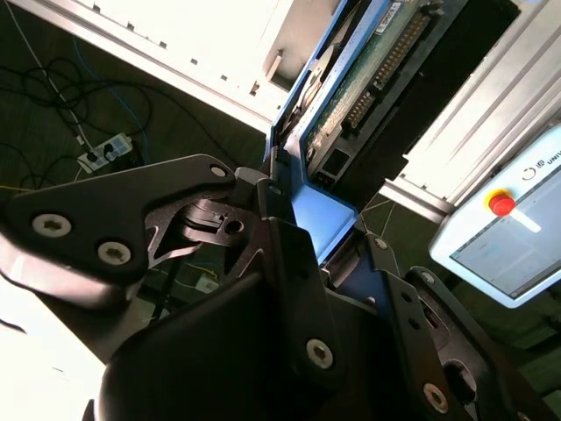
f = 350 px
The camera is eighteen inches above the table.
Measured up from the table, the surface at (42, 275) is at sixteen inches.
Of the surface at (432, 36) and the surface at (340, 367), the surface at (432, 36) is lower.
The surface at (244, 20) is zero inches above the table.
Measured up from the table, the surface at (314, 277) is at fifteen inches.
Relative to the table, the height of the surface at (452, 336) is fifteen inches.
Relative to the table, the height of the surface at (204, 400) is sixteen inches.
